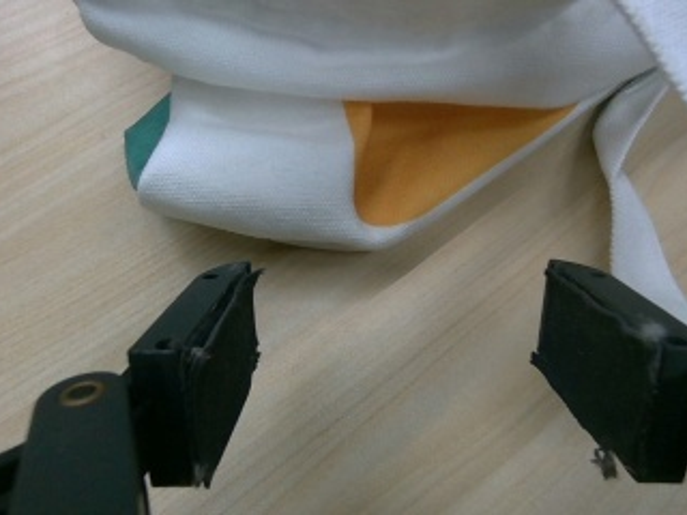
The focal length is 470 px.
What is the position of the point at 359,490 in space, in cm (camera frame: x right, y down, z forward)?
(0.4, 5.9, 11.7)

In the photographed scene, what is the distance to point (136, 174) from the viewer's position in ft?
0.430

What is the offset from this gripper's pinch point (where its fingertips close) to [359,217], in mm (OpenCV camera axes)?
(-10, -17, 15)

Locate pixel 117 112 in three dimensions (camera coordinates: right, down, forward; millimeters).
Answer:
(-86, -55, 178)

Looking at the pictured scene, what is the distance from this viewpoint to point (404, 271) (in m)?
0.145

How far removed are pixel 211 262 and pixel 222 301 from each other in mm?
69

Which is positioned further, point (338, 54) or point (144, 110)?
point (144, 110)

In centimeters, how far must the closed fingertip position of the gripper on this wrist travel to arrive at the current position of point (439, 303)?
3.2

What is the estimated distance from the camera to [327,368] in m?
0.132

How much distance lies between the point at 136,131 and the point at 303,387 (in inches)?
3.90

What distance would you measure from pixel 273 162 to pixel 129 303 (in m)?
0.063

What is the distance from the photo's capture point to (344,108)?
13.5 cm

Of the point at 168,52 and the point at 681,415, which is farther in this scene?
the point at 168,52

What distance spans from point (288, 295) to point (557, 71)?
0.102 metres

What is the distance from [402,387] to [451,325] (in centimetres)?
2.4

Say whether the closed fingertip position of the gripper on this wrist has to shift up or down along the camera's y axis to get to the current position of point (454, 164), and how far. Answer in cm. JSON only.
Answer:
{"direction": "up", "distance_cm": 3.5}

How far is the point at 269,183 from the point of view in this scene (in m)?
0.122

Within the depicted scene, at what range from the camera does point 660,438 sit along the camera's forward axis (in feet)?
0.200

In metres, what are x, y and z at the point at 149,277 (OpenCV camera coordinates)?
(-0.060, 0.006, 0.146)

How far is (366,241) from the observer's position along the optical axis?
0.129 meters

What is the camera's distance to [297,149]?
0.416 ft

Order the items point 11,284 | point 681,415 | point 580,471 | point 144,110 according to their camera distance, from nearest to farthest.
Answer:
1. point 681,415
2. point 580,471
3. point 11,284
4. point 144,110

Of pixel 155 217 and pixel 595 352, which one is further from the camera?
pixel 155 217

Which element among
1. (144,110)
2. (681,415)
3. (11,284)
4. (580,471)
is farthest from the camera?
(144,110)

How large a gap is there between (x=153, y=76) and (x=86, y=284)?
9.1 cm

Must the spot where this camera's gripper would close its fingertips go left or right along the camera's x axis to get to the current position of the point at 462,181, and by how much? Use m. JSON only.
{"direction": "right", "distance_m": 0.021}

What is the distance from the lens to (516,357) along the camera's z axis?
0.432ft
